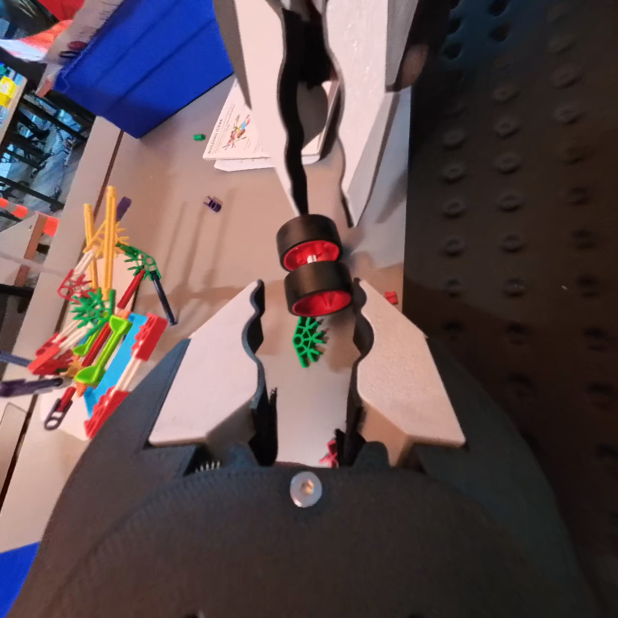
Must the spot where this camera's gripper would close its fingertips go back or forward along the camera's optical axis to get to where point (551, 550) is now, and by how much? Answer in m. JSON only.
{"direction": "back", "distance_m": 0.107}

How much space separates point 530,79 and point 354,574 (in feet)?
0.712

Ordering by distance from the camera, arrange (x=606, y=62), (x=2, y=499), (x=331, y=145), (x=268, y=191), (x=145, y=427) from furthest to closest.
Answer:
(x=2, y=499) > (x=268, y=191) > (x=331, y=145) > (x=606, y=62) > (x=145, y=427)

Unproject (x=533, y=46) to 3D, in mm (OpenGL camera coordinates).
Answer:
(121, 141, -139)

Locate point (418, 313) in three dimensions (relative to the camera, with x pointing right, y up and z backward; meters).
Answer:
(0.057, -0.002, -0.135)

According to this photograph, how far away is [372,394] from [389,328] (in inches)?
1.27

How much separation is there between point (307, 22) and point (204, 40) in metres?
0.255

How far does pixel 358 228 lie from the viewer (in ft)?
0.617

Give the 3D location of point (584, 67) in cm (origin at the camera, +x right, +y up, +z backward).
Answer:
(13.4, 11.7, -12.6)

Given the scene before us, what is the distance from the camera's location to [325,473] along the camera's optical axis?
0.169 ft

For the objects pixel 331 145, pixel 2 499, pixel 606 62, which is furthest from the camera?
pixel 2 499

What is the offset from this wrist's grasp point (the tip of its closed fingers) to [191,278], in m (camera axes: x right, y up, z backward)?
(-0.122, 0.016, -0.117)

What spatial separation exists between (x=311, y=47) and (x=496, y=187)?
0.398 ft

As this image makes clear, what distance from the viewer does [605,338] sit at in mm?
100

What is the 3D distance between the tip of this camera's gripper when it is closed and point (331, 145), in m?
0.142

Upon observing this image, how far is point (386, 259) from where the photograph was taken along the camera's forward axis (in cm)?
17.2

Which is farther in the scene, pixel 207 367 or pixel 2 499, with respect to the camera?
pixel 2 499

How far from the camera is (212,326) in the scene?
0.098 m

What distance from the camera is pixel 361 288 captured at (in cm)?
12.1

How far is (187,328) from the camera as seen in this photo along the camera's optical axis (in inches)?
9.91

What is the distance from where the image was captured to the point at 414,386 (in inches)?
2.91

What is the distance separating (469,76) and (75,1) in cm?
274.3

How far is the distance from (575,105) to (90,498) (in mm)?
229

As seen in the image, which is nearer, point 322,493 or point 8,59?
point 322,493

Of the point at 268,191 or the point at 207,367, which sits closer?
the point at 207,367

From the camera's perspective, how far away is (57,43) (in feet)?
0.938

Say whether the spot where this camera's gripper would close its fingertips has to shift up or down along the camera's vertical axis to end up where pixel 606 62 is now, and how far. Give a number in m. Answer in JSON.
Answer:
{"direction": "up", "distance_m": 0.101}
